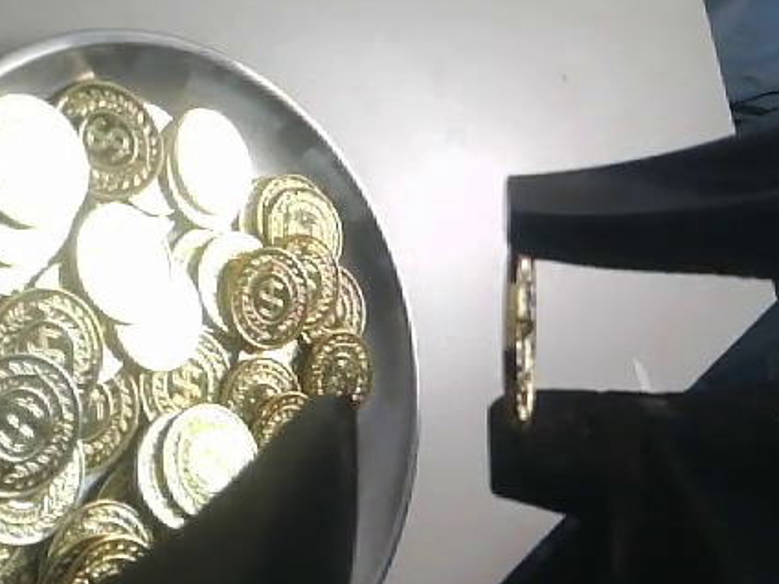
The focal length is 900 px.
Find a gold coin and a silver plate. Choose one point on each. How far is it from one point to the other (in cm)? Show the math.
Gold coin: pixel (17, 408), depth: about 22.4 cm
Silver plate: pixel (175, 74), depth: about 28.8 cm
Gap across the image: about 9.4 cm
Depth gap = 28.8 - 22.4 = 6.4 cm
Total distance = sqrt(gap across the image^2 + depth gap^2) = sqrt(9.4^2 + 6.4^2) = 11.4 cm
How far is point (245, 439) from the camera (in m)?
0.29
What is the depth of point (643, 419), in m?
0.11
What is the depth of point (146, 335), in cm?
26.4
